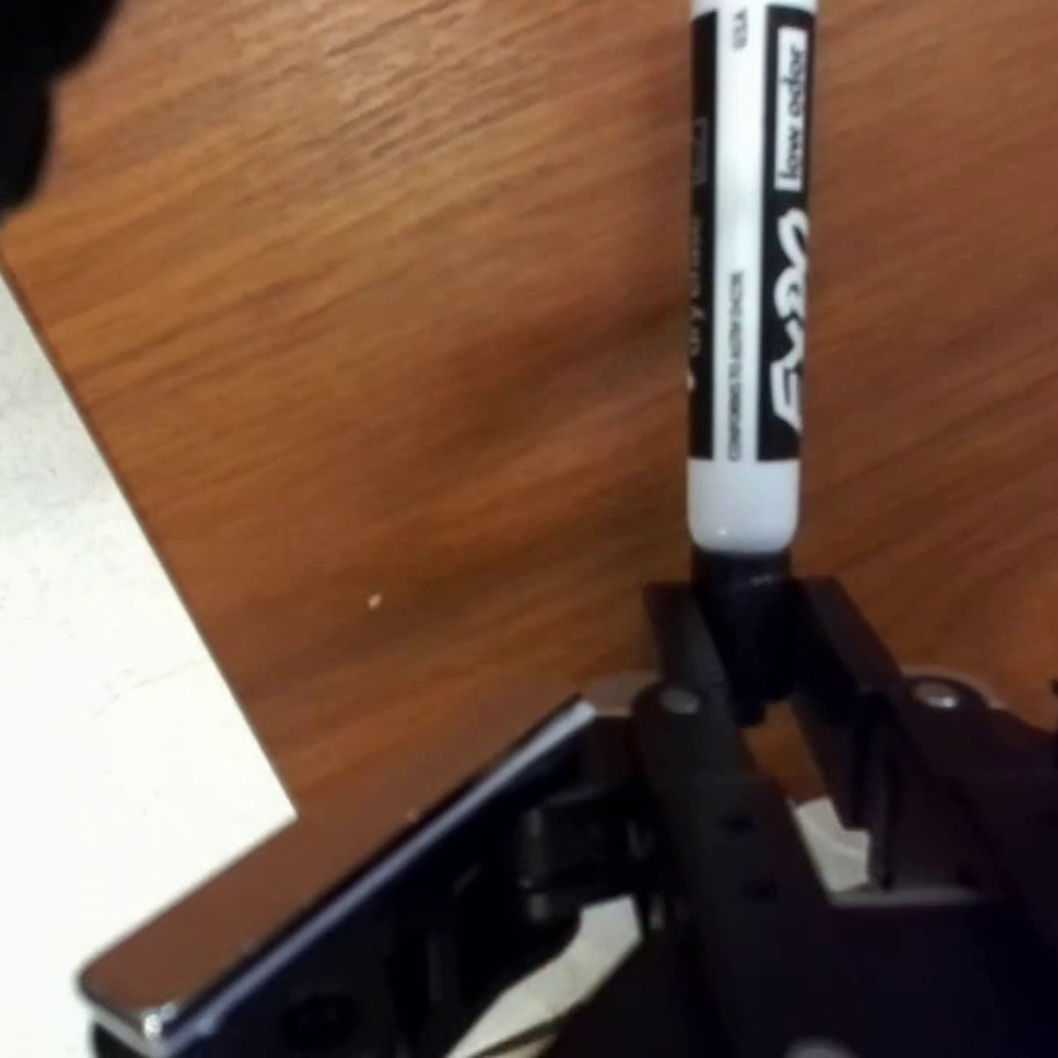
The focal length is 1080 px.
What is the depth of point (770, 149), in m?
0.146
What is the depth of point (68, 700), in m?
1.070
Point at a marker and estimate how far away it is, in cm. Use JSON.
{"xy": [738, 369], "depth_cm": 15.3}
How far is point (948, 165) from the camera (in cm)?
19.5
